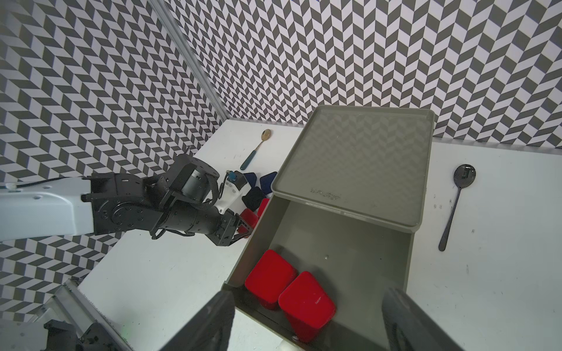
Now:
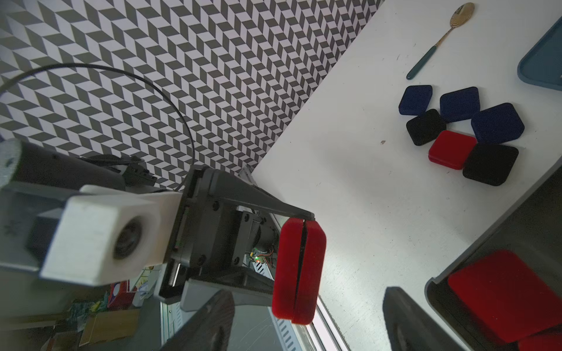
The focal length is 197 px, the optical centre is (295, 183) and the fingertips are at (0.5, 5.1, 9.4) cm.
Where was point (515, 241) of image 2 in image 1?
[276, 243]
